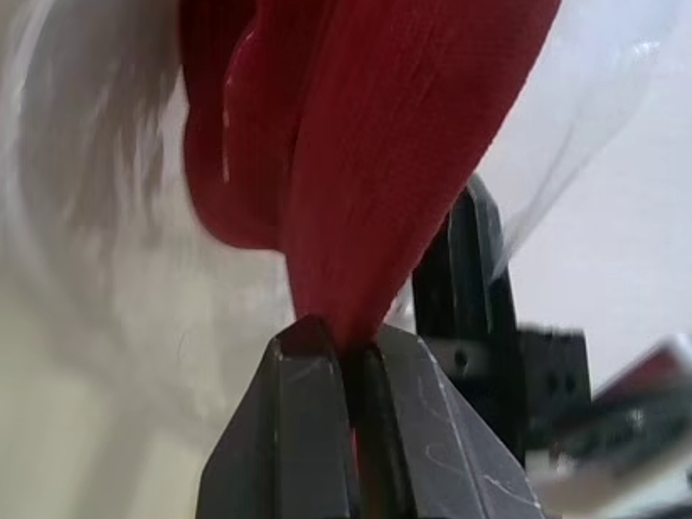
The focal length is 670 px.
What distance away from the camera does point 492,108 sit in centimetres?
7.4

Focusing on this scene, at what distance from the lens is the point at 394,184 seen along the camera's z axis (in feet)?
0.257

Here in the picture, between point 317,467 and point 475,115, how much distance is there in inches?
1.61

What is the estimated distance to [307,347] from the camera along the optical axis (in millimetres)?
81

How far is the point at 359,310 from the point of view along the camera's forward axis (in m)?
0.085

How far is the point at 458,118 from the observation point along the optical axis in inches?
2.93

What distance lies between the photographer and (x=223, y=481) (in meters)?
0.064

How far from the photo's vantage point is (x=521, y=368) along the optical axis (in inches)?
7.66

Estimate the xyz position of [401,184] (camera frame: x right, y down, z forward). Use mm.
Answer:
(6, -8, 78)

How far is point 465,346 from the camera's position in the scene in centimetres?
19.8

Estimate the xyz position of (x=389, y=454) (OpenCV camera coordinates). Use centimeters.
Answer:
(0.4, 2.0, 6.8)

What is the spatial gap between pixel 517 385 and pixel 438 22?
0.140 metres

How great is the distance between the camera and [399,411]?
0.072 meters

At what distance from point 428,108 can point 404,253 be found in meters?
0.017

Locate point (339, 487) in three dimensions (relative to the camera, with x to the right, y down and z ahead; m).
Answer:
(-0.001, 0.022, 0.063)
